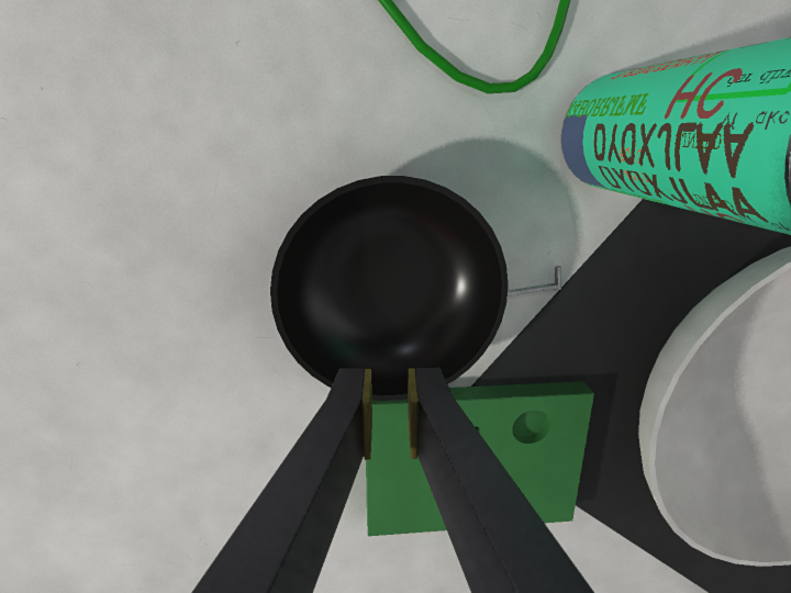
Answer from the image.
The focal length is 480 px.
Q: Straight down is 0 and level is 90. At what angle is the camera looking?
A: Roughly 21 deg
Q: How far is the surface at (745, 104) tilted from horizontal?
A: Roughly 90 deg
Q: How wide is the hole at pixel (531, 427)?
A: Roughly 1 inch
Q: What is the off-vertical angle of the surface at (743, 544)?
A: Roughly 16 deg
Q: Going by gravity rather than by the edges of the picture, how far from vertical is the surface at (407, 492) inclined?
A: Roughly 90 deg
